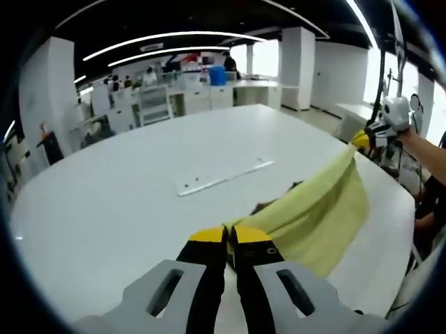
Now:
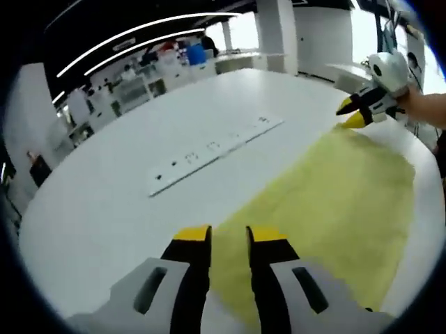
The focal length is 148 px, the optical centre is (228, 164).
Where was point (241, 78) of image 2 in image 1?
[254, 115]
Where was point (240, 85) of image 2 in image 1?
[250, 123]
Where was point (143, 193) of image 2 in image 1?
[171, 194]
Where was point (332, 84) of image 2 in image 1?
[337, 123]
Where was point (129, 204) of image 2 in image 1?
[162, 198]
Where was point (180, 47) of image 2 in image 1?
[203, 63]
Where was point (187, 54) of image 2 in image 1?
[209, 72]
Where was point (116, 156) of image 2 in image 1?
[147, 161]
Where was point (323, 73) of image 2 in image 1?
[333, 110]
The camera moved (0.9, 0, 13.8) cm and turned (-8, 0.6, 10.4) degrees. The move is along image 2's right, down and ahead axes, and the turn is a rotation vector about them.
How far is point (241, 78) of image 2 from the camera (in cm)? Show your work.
Match in image 1: (254, 115)
Lens distortion: too large to triangulate
Estimated depth ≈ 60.8 cm
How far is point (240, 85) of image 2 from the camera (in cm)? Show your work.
Match in image 1: (250, 123)
Lens distortion: too large to triangulate
Estimated depth ≈ 52.2 cm
